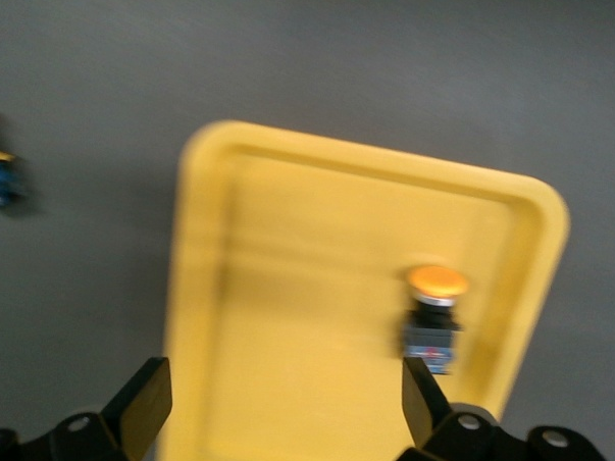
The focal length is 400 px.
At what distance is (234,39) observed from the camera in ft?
0.912

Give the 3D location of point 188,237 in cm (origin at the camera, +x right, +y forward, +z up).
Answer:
(-8.8, 28.9, -0.5)

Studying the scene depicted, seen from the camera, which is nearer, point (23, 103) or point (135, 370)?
point (23, 103)

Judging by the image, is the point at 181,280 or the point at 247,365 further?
the point at 247,365

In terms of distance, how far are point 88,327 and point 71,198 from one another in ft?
0.384

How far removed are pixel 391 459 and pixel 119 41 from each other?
41.5 centimetres

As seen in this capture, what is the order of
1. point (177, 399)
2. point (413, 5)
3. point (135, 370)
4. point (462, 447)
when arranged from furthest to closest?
1. point (135, 370)
2. point (177, 399)
3. point (413, 5)
4. point (462, 447)

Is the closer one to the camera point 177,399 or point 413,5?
point 413,5

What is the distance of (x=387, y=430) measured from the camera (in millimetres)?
352

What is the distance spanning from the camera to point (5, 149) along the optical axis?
310 mm

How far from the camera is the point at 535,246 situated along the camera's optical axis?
0.276m

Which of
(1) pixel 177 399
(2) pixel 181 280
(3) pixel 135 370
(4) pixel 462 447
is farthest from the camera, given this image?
(3) pixel 135 370

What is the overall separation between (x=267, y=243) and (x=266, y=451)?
20.4 cm

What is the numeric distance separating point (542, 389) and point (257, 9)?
0.377m

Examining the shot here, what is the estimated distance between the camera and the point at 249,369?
1.128 ft

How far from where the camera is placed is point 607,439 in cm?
34.2

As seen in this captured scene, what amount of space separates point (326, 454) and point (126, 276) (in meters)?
0.242

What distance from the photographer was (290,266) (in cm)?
31.6

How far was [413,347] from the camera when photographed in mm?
296

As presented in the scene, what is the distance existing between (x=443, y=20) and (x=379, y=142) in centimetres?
9.0

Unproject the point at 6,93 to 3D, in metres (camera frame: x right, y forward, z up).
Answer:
(-0.230, 0.298, 0.105)

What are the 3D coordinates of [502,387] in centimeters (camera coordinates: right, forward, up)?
(15.1, 30.4, -12.1)

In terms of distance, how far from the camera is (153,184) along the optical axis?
30.9cm
